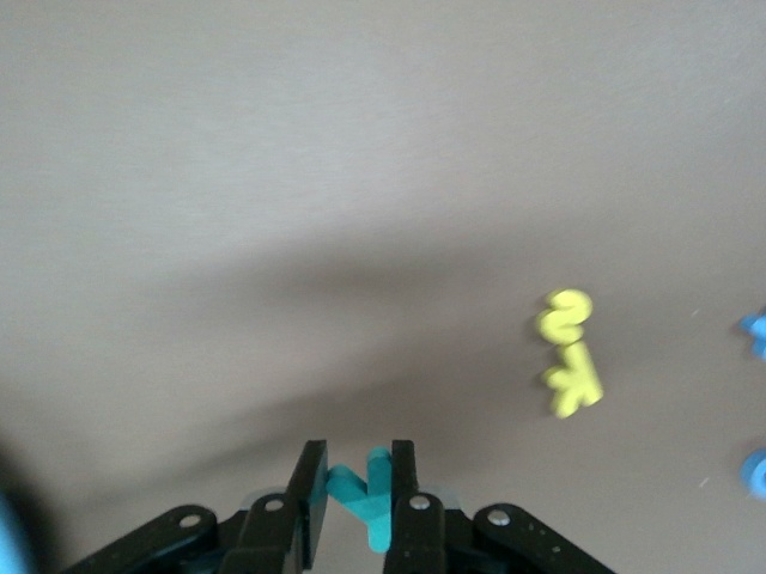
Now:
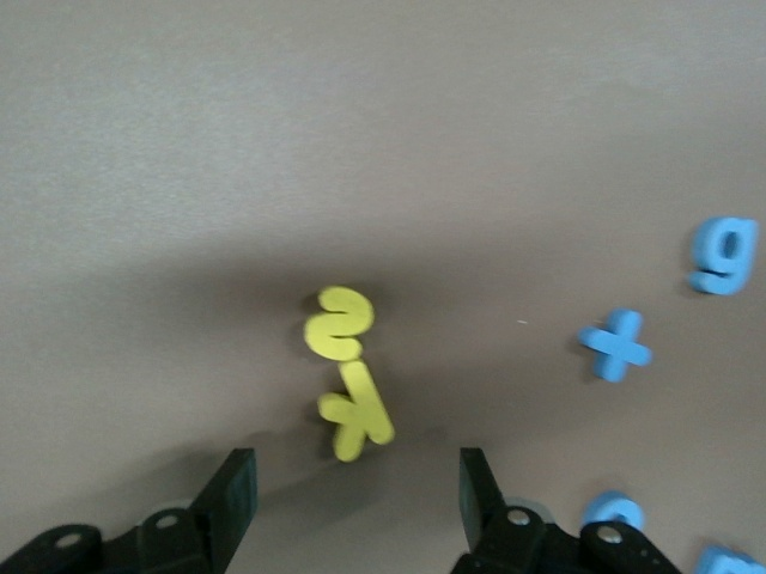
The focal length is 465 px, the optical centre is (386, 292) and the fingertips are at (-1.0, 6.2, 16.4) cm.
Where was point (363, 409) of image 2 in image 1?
[581, 379]
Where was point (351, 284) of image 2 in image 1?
[571, 286]
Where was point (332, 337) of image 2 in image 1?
[560, 327]
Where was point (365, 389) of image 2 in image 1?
[583, 364]
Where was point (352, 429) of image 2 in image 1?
[572, 394]
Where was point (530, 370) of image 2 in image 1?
[701, 350]
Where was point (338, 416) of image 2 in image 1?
[559, 385]
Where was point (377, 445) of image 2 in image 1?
[588, 405]
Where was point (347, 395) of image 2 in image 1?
[568, 368]
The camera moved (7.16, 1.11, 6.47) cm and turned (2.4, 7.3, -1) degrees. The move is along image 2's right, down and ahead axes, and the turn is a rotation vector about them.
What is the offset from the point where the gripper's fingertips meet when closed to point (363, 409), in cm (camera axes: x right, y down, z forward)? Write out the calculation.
In image 1: (581, 379)
Lens distortion: small
With the camera's turn undone = (581, 379) rotated by (-2.4, -7.3, 1) degrees = (514, 398)
Shift in x = 514 − 363 = 151 px
Pixels from centre = 514 − 386 = 128 px
Depth = (focal length × move right − pixels from centre × move ahead) ÷ shift = (465 × 7.16 − 128 × 6.47) ÷ 151 = (3329.4 − 828.16) ÷ 151 = 2501.24 ÷ 151 = 16.6 cm
Right of the camera = (x − centre x) × depth ÷ focal length = (363 − 386) × 16.6 ÷ 465 = -0.8 cm
Down from the camera = (y − centre y) × depth ÷ focal length = (409 − 292) × 16.6 ÷ 465 = 4.2 cm
From the fingertips = (right, down, depth) − fingertips = (-0.8, 4.2, 16.6) − (-1.0, 6.2, 16.4) = (0.2, -2.0, 0.2) cm
If I closed now, would that point be between the fingertips? no
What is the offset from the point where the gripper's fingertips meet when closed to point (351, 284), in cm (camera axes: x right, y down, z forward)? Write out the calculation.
In image 1: (571, 286)
Lens distortion: small
With the camera's turn undone = (571, 286) rotated by (-2.4, -7.3, 1) degrees = (505, 308)
Shift in x = 505 − 351 = 154 px
Pixels from centre = 505 − 386 = 119 px
Depth = (focal length × move right − pixels from centre × move ahead) ÷ shift = (465 × 7.16 − 119 × 6.47) ÷ 154 = (3329.4 − 769.93) ÷ 154 = 2559.47 ÷ 154 = 16.6 cm
Right of the camera = (x − centre x) × depth ÷ focal length = (351 − 386) × 16.6 ÷ 465 = -1.2 cm
Down from the camera = (y − centre y) × depth ÷ focal length = (284 − 292) × 16.6 ÷ 465 = -0.3 cm
From the fingertips = (right, down, depth) − fingertips = (-1.2, -0.3, 16.6) − (-1.0, 6.2, 16.4) = (-0.2, -6.5, 0.2) cm
If I closed now, would that point be between the fingertips? no
